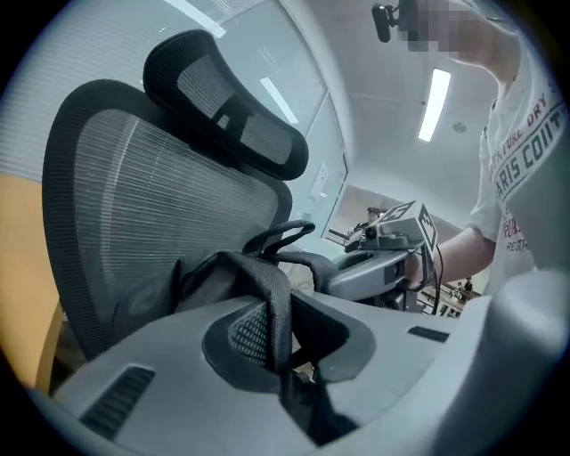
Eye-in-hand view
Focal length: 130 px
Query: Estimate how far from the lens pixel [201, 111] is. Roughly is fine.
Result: 15 centimetres.
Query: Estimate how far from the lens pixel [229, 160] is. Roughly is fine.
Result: 24 centimetres.
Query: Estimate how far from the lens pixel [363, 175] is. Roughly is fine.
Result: 261 centimetres.
